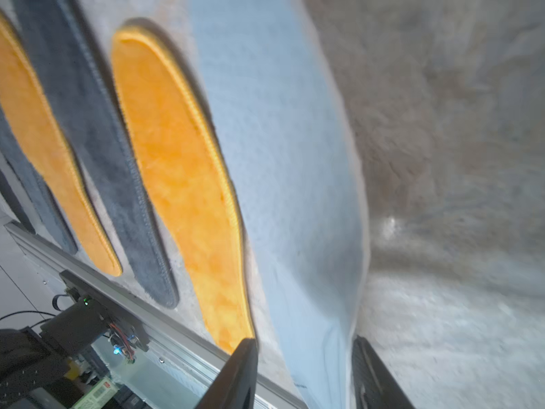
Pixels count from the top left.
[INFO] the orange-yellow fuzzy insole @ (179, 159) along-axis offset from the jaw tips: 7 centimetres
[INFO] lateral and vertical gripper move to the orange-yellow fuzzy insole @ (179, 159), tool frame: Left 7 centimetres and up 6 centimetres
